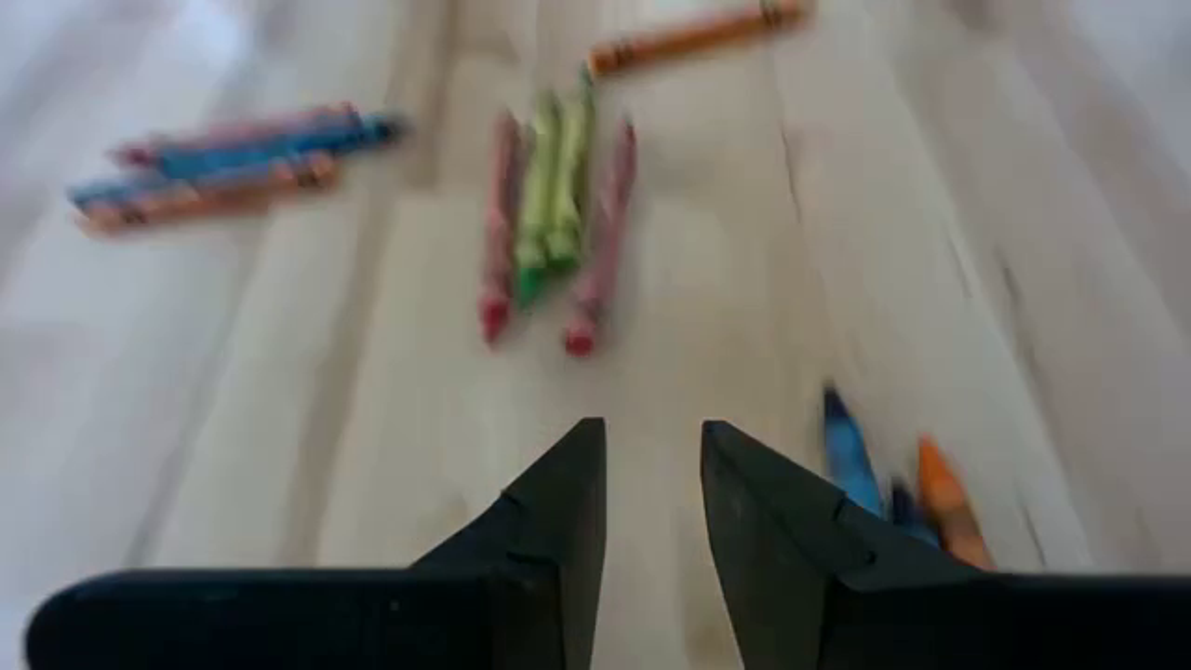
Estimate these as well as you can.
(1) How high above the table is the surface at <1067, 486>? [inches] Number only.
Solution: 0.0
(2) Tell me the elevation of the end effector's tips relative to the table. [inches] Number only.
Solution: 1.6
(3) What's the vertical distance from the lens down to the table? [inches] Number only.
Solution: 5.6
